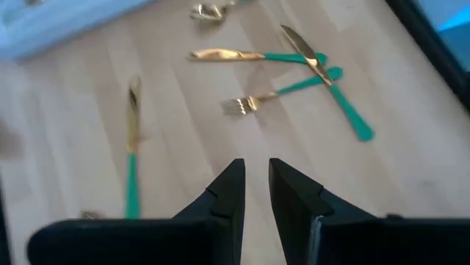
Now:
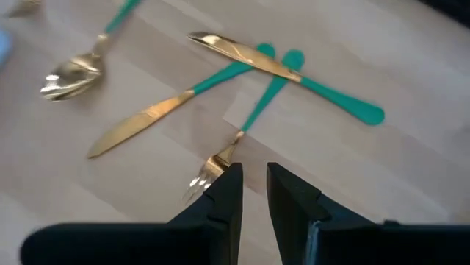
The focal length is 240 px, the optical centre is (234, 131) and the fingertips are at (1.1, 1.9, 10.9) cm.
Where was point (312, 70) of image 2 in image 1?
[342, 84]
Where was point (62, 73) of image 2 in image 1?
[204, 7]
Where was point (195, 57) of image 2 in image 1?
[276, 39]
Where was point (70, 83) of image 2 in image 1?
[205, 14]
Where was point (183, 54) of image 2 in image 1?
[270, 34]
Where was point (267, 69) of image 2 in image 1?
[314, 68]
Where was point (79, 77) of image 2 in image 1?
[211, 14]
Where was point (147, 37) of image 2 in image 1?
[257, 15]
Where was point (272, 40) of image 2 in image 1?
[329, 54]
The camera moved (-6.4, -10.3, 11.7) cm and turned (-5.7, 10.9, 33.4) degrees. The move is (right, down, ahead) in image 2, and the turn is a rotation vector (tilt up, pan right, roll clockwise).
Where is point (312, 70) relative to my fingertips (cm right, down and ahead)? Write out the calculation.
Match in image 1: (342, 84)
Lens distortion: small
Without the rotation = (342, 84) rotated by (5.7, -10.9, -33.4) degrees = (247, 24)
Disparity in x = 247 - 312 = -65 px
Pixels from centre = 247 - 234 = 13 px
Depth = (focal length * move right - pixels from centre * move ahead) / disparity = (240 * (-6.4) - 13 * 11.7) / (-65) = (-1536 - 152.1) / (-65) = -1688.1 / (-65) = 26.0 cm
Right of the camera = (x - centre x) * depth / focal length = (312 - 234) * 26.0 / 240 = 8.4 cm
Down from the camera = (y - centre y) * depth / focal length = (70 - 131) * 26.0 / 240 = -6.6 cm
Offset = (right, down, depth) - fingertips = (8.4, -6.6, 26.0) - (1.1, 1.9, 10.9) = (7.3, -8.5, 15.1) cm
Would closing now pinch that exact spot? no
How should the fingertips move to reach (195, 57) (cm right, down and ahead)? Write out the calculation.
Match in image 1: (276, 39)
Lens distortion: small
Without the rotation = (276, 39) rotated by (5.7, -10.9, -33.4) degrees = (166, 16)
Disparity in y = 16 - 57 = -41 px
Pixels from centre = 16 - 131 = -115 px
Depth = (focal length * move down - pixels from centre * move ahead) / disparity = (240 * (-10.3) - (-115) * 11.7) / (-41) = (-2472 - (-1345.5)) / (-41) = -1126.5 / (-41) = 27.5 cm
Right of the camera = (x - centre x) * depth / focal length = (195 - 234) * 27.5 / 240 = -4.5 cm
Down from the camera = (y - centre y) * depth / focal length = (57 - 131) * 27.5 / 240 = -8.5 cm
Offset = (right, down, depth) - fingertips = (-4.5, -8.5, 27.5) - (1.1, 1.9, 10.9) = (-5.6, -10.4, 16.6) cm
Would closing now pinch that exact spot? no
